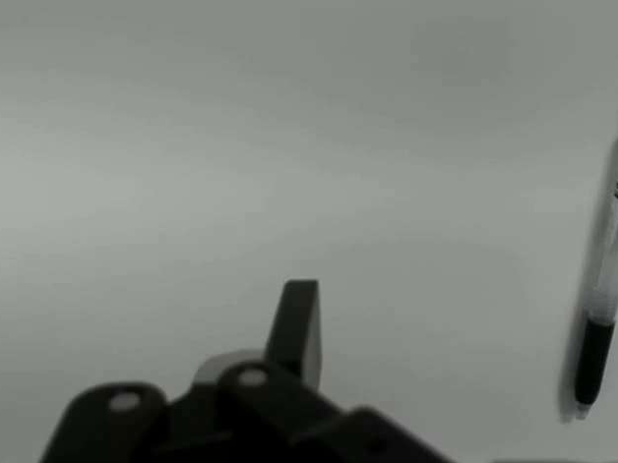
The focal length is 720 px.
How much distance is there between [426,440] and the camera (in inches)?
13.23

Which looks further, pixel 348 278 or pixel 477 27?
pixel 348 278

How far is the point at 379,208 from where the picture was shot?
0.955 feet

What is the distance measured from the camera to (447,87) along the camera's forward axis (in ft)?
0.873

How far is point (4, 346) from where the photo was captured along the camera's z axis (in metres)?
0.351

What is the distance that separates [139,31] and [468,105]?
12.6 cm

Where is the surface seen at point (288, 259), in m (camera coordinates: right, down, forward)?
(-0.008, 0.012, 0.307)

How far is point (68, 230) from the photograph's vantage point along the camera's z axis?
1.045ft

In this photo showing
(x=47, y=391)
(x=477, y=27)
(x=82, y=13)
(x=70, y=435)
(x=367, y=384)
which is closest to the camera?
(x=70, y=435)

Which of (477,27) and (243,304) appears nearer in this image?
(477,27)

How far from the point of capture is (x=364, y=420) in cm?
9.7

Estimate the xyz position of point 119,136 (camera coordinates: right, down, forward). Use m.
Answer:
(-0.075, -0.038, 0.296)

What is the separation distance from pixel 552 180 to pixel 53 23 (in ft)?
0.653

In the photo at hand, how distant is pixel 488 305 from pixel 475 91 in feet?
0.303

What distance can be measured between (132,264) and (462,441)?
17.0cm

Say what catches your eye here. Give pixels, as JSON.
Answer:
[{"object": "clear-barrelled click pen", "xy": [614, 262]}]

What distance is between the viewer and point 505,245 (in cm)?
28.8

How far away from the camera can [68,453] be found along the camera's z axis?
10.1 cm
